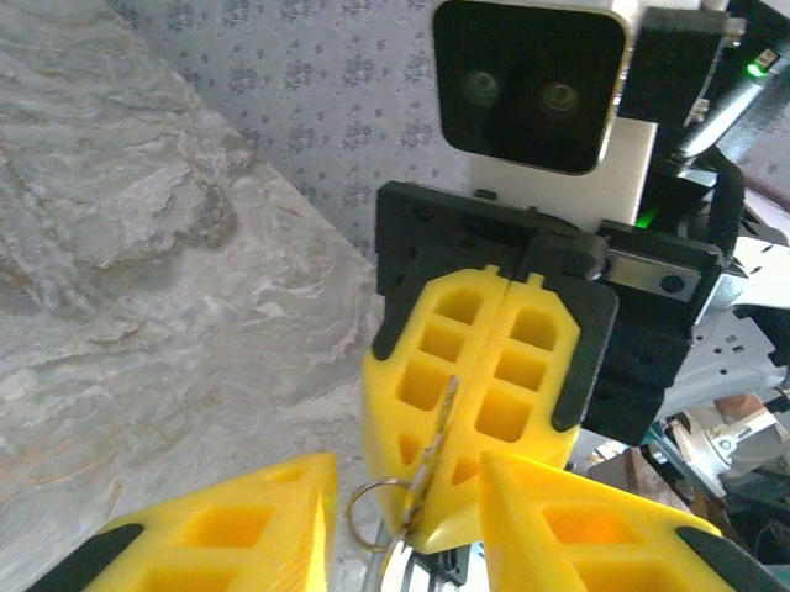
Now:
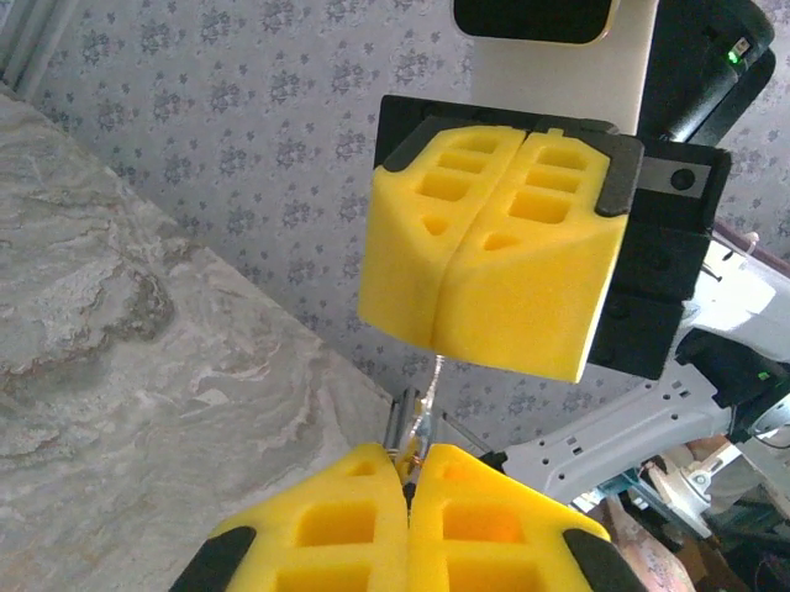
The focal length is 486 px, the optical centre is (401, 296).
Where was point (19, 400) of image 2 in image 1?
[103, 293]
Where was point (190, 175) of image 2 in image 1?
[255, 87]
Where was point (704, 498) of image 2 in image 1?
[725, 461]
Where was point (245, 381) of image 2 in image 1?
[300, 298]
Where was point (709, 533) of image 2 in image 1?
[723, 493]
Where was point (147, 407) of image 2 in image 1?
[213, 312]
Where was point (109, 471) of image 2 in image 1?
[181, 366]
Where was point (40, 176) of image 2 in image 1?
[114, 77]
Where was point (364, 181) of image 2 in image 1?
[430, 109]
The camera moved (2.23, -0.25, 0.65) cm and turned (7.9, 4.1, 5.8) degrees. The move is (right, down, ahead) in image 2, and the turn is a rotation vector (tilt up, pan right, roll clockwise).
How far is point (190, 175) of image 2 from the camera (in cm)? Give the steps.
Same point in image 1: (255, 87)
Lens distortion: small
With the camera's turn undone = (255, 87) rotated by (-7.9, -4.1, -5.8) degrees = (207, 175)
Disparity in x = 207 − 190 = 17 px
Pixels from centre = 207 − 401 = -194 px
Depth = (focal length × move right − pixels from centre × move ahead) ÷ disparity = (486 × 2.23 − (-194) × 0.65) ÷ 17 = (1083.78 − (-126.1)) ÷ 17 = 1209.88 ÷ 17 = 71.2 cm
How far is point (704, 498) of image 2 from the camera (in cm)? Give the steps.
Same point in image 1: (725, 461)
Lens distortion: small
With the camera's turn undone = (725, 461) rotated by (-7.9, -4.1, -5.8) degrees = (710, 497)
Disparity in x = 710 − 704 = 6 px, too small to triangulate
Depth by eye ≈ 121.6 cm
